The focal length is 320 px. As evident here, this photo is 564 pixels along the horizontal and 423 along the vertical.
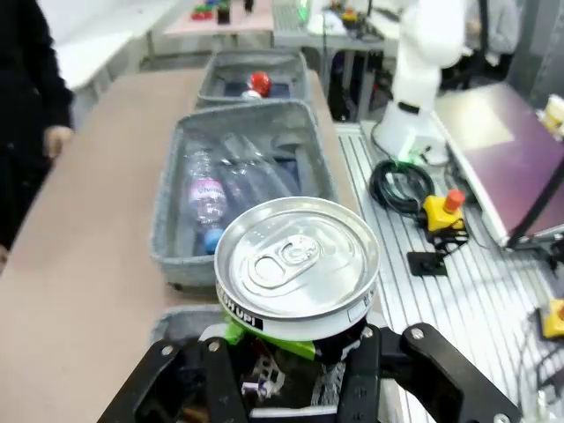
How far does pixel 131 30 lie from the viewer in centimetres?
143.7

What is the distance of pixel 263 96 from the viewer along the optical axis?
678 millimetres

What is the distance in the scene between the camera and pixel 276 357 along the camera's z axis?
0.349 ft

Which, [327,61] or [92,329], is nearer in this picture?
[92,329]

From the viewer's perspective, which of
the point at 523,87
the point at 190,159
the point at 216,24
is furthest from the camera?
the point at 523,87

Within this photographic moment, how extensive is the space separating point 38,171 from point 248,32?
1.326 m

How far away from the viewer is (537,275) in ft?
1.873

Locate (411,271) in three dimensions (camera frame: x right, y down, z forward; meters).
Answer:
(0.254, 0.110, 0.592)

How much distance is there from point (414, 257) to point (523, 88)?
252.4 cm

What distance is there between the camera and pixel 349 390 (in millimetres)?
78

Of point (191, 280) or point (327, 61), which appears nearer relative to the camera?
point (191, 280)

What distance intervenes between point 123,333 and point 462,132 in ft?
3.115

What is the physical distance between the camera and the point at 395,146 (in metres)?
0.776

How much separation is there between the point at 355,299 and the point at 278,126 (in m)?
0.479

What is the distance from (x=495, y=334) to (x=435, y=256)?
0.683 ft

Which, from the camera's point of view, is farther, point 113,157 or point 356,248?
point 113,157

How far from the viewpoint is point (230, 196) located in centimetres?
49.5

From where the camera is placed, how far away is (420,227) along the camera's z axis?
66.3cm

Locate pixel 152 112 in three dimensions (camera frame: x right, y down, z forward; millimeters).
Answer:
(-302, -242, 675)

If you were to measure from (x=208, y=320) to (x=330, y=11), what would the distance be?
67.98 inches

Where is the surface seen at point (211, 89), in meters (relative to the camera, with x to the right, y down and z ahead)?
(-0.166, -0.297, 0.696)

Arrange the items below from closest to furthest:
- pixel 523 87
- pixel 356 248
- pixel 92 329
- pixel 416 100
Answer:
pixel 356 248
pixel 92 329
pixel 416 100
pixel 523 87

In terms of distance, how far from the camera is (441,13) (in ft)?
1.584
